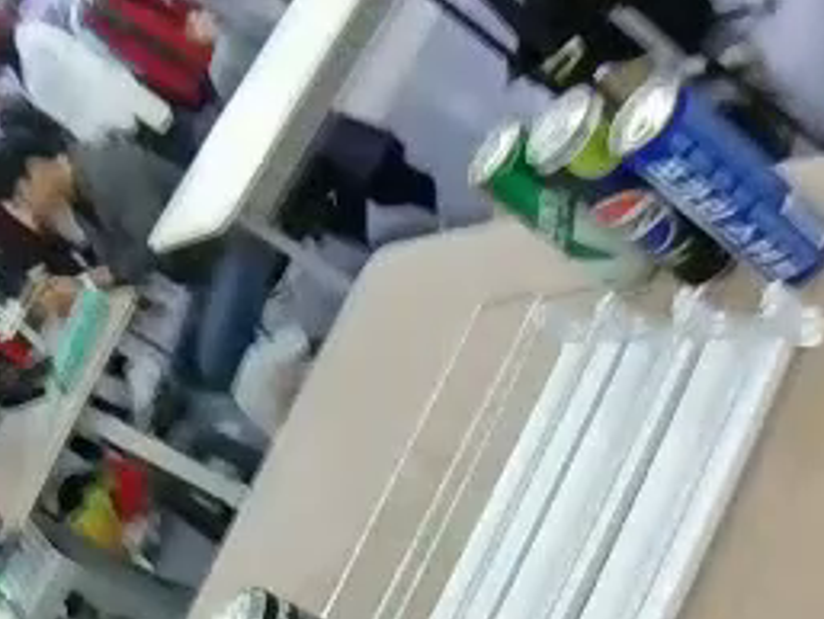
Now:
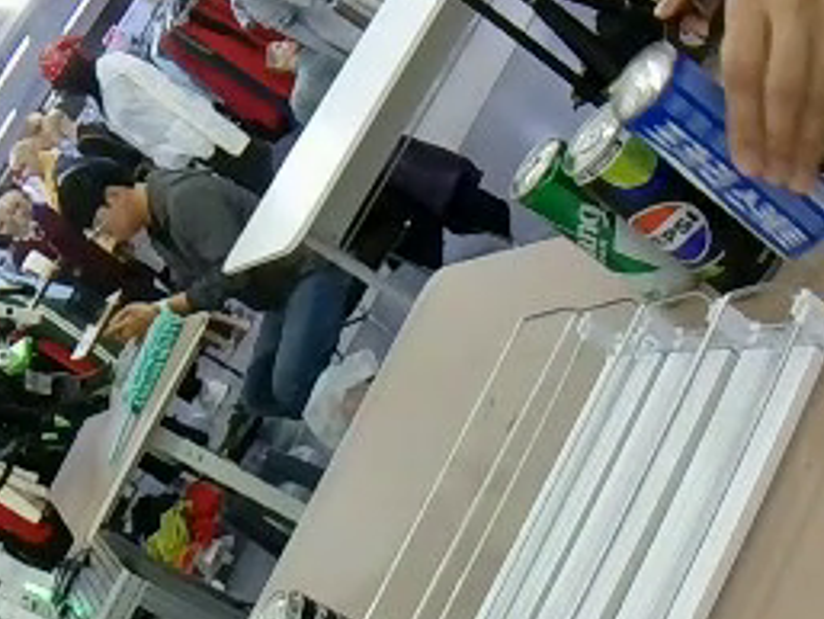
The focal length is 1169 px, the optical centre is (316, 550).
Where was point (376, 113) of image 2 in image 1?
[306, 87]
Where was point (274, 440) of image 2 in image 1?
[201, 417]
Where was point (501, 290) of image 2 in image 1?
[453, 275]
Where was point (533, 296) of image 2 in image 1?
[489, 283]
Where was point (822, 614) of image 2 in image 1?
[799, 610]
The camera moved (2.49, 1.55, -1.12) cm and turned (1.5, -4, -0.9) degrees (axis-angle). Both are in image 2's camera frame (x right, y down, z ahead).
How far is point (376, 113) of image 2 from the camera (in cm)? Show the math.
Match in image 1: (306, 87)
Lens distortion: too large to triangulate
Depth ≈ 207.5 cm
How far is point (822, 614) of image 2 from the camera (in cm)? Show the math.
Match in image 1: (799, 610)
Lens distortion: too large to triangulate
Depth ≈ 50.3 cm
